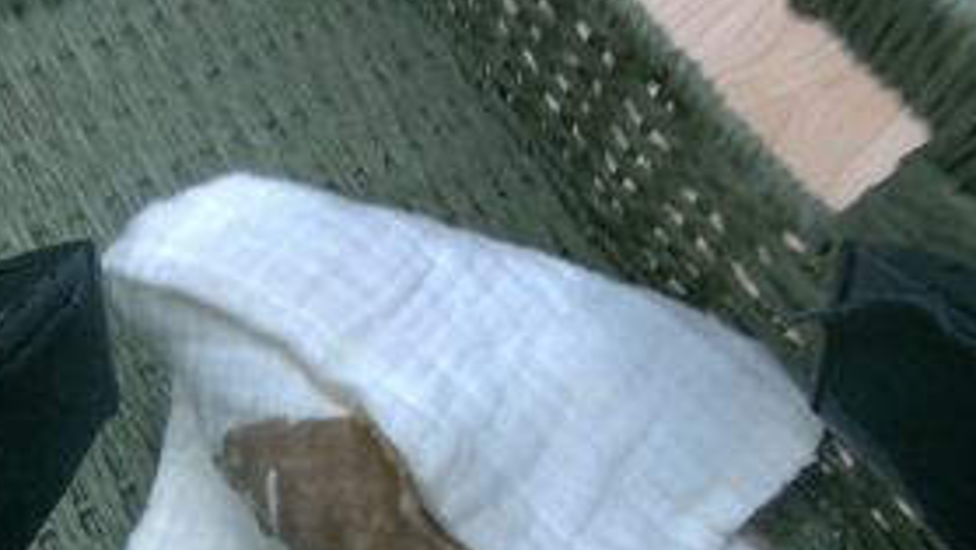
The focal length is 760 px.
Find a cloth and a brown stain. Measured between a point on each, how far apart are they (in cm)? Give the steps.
Cloth: at (456, 387), depth ≈ 14.7 cm
Brown stain: at (358, 527), depth ≈ 13.0 cm
Difference across the image ≈ 2.8 cm
Depth difference = 14.7 - 13.0 = 1.7 cm
Straight-line distance = √(difference across the image² + depth difference²) = √(2.8² + 1.7²) = 3.3 cm
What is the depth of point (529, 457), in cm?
14.8
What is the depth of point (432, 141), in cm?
21.8
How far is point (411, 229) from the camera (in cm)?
16.1
